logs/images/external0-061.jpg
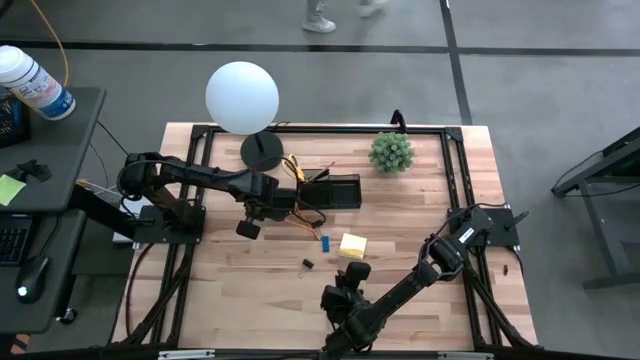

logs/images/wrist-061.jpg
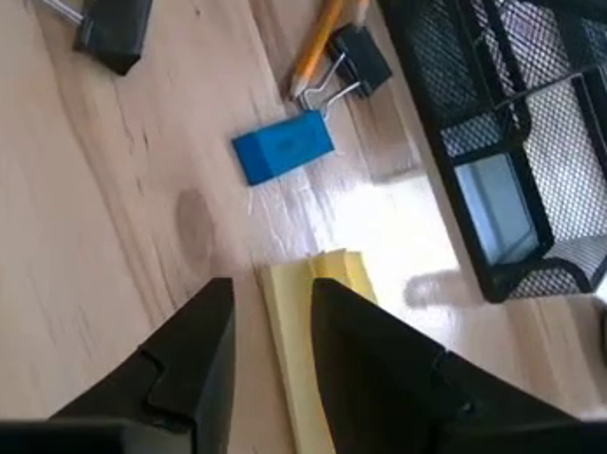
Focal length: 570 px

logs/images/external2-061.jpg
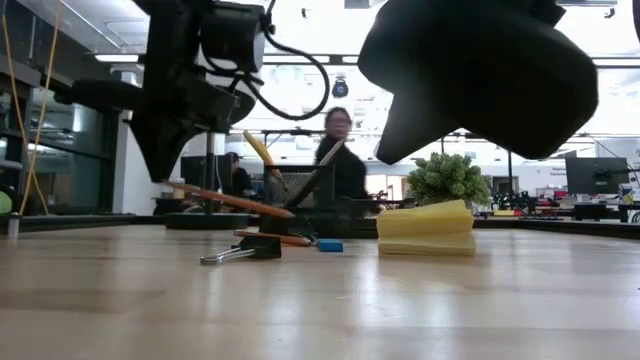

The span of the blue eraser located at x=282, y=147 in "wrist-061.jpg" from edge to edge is 2.0cm.
